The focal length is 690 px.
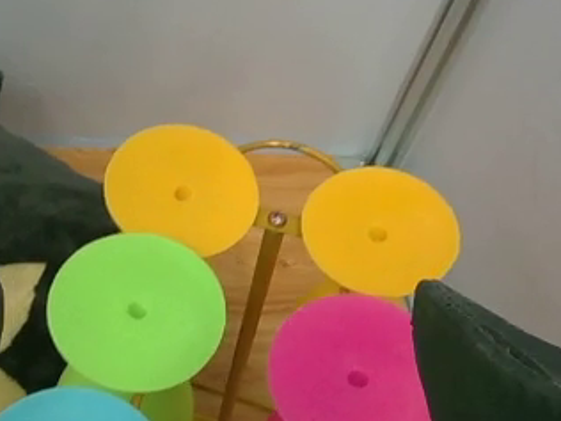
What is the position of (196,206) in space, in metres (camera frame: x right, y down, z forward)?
(-0.041, -0.002, 0.328)

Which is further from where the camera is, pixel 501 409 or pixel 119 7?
pixel 119 7

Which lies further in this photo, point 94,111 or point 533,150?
point 94,111

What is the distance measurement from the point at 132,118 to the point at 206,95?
87 millimetres

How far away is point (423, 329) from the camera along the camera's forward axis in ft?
0.48

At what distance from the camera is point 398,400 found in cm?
28.3

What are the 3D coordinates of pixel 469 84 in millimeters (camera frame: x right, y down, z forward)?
(187, -125, 698)

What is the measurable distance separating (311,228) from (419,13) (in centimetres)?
44.6

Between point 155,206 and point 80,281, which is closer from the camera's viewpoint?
point 80,281

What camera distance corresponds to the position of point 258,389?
2.107 feet

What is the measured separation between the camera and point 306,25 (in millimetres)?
694

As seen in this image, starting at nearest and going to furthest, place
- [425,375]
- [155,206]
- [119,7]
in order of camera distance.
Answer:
[425,375] → [155,206] → [119,7]

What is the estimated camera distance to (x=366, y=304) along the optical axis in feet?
1.01

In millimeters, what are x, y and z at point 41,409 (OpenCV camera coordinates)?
(-91, 76, 256)

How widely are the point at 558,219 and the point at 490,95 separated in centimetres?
15.3

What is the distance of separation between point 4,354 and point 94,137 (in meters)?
0.39

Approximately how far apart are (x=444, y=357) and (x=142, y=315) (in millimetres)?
188

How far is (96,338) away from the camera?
0.28 m

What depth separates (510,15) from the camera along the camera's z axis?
629 mm

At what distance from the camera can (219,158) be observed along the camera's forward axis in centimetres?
34.8

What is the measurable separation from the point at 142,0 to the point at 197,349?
44.0cm

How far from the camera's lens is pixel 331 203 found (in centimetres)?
34.1

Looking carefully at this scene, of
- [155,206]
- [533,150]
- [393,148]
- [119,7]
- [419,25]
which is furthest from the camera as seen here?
[393,148]
